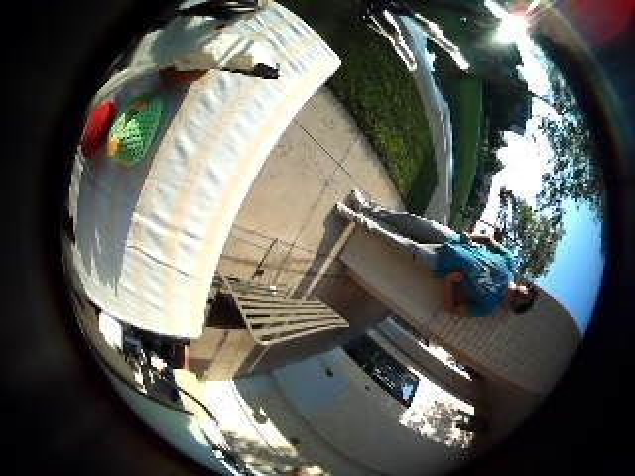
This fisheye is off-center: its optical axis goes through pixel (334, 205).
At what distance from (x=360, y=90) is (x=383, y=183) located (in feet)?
3.66

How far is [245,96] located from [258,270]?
1.25 metres

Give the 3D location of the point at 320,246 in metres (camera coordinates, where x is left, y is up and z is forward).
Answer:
(0.109, -0.268, 1.497)

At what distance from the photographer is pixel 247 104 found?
0.540 feet

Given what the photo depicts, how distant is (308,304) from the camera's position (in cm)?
66.5

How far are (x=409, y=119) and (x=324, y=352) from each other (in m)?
5.13

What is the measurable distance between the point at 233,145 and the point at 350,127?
1.27m

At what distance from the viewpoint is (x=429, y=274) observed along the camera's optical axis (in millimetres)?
1095

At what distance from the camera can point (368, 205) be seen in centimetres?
153.8

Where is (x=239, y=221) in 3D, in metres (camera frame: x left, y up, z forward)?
(0.622, -0.003, 0.907)

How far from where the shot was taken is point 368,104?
3.701 ft

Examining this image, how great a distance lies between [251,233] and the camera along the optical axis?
99.3cm

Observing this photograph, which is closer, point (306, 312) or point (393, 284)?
point (306, 312)

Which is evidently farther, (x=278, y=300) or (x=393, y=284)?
(x=393, y=284)

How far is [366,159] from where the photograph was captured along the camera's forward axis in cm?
144.8

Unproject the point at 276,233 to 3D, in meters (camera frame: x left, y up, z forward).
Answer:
(0.428, -0.098, 1.131)

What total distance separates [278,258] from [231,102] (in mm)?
1229

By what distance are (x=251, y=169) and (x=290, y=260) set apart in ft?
3.99

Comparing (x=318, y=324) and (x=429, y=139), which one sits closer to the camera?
(x=318, y=324)

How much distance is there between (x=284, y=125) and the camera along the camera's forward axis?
216 mm

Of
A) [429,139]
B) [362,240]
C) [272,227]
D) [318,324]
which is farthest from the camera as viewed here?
[429,139]

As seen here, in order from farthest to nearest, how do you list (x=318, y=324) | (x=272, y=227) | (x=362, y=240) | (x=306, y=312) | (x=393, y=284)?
(x=362, y=240) > (x=393, y=284) > (x=272, y=227) > (x=306, y=312) > (x=318, y=324)

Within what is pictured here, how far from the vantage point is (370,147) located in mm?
1417
